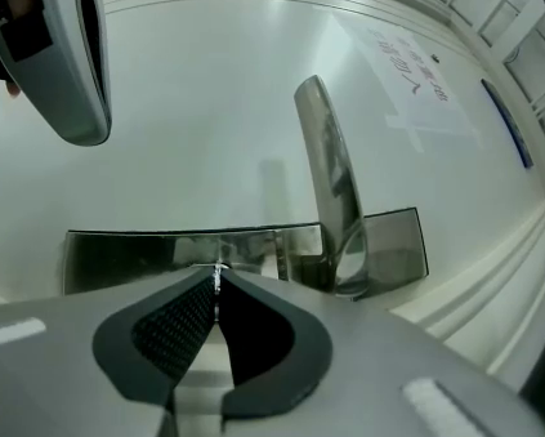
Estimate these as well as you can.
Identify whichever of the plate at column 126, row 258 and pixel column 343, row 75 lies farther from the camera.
My answer is pixel column 343, row 75.
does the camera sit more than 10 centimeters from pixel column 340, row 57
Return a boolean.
true
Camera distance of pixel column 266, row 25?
Approximately 21.5 centimeters.
